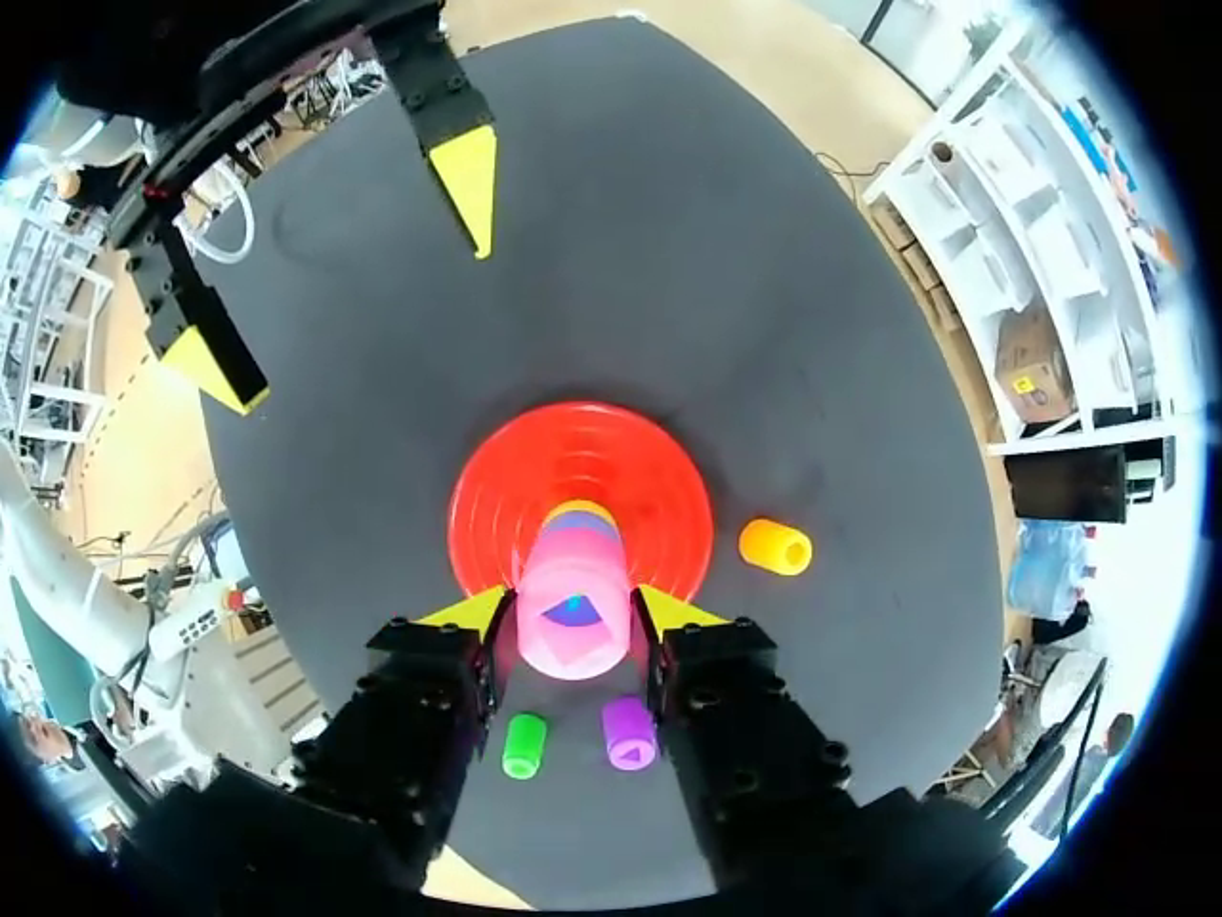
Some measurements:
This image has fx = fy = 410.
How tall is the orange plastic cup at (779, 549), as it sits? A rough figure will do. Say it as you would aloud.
fifty-two millimetres
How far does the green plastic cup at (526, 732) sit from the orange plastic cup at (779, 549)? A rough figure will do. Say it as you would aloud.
two hundred eleven millimetres
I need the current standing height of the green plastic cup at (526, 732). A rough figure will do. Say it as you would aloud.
fifty-six millimetres
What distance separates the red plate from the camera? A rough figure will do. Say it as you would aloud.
two hundred forty-three millimetres
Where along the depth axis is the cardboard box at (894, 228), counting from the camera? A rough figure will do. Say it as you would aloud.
nine hundred thirty-six millimetres
